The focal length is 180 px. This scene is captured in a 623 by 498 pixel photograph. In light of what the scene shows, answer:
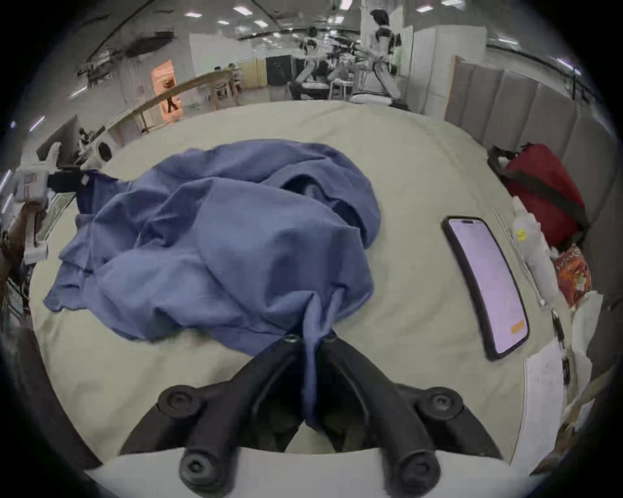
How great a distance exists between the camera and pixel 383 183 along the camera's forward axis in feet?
0.70

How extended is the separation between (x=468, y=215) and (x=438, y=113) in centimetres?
288.7

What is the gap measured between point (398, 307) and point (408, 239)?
7.1 centimetres

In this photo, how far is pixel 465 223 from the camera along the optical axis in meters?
0.17

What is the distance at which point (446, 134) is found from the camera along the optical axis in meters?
0.41

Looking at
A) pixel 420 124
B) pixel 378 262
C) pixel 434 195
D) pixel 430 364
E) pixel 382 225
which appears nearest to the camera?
pixel 430 364

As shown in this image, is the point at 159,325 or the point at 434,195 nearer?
the point at 159,325

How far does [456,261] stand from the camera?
147 mm

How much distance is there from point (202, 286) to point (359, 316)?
0.11 meters

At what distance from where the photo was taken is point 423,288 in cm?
13.3

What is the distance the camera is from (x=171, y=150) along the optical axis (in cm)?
35.0

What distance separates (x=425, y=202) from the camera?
195 millimetres

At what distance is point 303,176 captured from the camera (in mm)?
145

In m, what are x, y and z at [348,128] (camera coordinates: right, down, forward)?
(0.083, -0.269, 0.348)

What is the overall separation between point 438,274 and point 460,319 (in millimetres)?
46

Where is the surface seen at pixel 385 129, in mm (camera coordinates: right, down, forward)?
(176, -286, 359)

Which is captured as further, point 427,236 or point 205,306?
point 427,236

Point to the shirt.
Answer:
(235, 235)
